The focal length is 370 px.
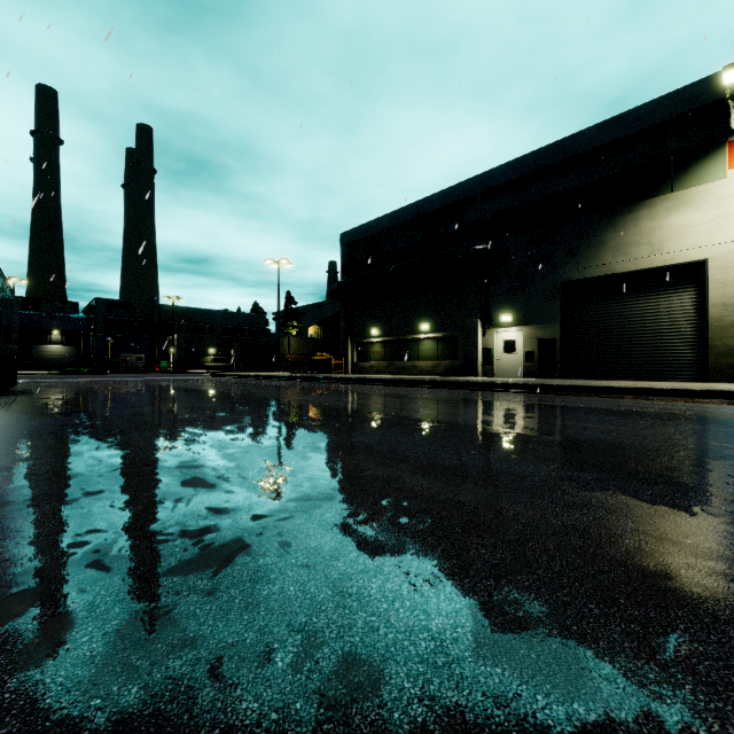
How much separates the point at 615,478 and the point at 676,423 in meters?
3.69

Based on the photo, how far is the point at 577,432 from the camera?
14.9ft

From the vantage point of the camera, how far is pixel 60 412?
660 cm

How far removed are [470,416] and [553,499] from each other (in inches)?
149

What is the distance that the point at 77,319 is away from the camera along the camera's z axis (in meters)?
53.3

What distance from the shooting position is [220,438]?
417 cm

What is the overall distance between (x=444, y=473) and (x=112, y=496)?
2.26 meters

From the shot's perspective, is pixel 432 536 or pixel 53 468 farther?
pixel 53 468

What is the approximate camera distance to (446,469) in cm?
291

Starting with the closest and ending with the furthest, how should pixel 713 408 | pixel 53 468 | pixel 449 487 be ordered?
pixel 449 487 < pixel 53 468 < pixel 713 408

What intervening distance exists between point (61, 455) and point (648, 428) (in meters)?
6.71

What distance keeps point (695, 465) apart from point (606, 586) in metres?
2.50

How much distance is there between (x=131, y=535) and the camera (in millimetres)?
1780

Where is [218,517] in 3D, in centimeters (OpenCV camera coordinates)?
(-80, 82, 198)

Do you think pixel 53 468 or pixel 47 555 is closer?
pixel 47 555

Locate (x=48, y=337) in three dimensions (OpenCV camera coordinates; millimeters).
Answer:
(-45229, -4156, 52156)

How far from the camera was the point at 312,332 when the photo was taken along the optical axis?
6238 centimetres

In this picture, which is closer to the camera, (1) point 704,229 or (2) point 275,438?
(2) point 275,438

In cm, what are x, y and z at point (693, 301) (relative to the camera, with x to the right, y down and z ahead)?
(1225, -248, 1378)

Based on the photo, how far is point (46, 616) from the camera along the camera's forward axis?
1.20 m

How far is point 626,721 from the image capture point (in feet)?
2.77

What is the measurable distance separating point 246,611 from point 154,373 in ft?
160

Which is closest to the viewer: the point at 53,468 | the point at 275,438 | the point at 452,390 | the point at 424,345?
the point at 53,468
